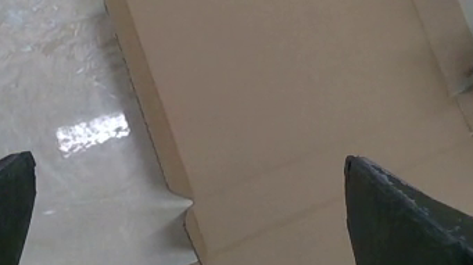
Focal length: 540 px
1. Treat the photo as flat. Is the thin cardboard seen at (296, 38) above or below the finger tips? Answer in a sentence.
The thin cardboard seen at (296, 38) appears above the finger tips in the photo.
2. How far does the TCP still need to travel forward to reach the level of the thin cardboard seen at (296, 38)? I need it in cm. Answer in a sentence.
Depth-wise, along the approach, the thin cardboard seen at (296, 38) lies in front of the fingers by 16.4 cm.
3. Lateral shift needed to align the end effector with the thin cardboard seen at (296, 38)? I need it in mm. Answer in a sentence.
In the left-right direction, the thin cardboard seen at (296, 38) is displaced from the claw by 59 mm to the right.
